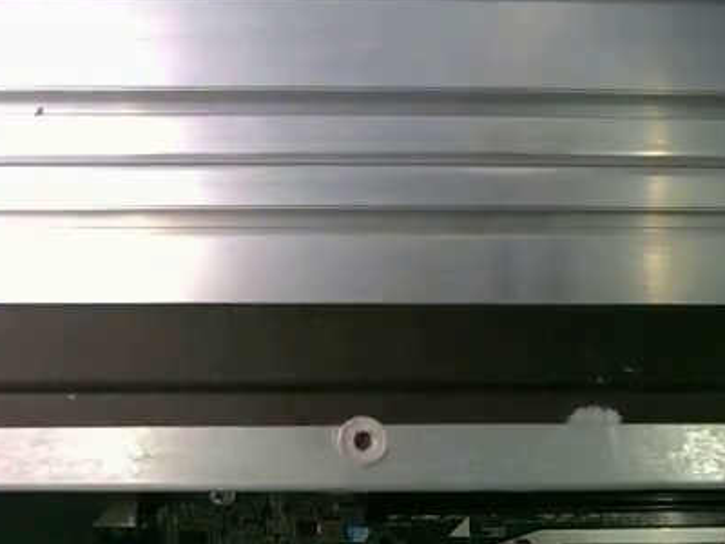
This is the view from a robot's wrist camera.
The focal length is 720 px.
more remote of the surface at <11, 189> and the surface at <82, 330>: surface at <11, 189>
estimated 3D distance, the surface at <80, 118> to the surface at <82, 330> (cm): 20.5
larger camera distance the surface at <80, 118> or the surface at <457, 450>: surface at <80, 118>
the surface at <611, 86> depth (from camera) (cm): 24.8
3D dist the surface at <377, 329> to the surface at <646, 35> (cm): 22.1
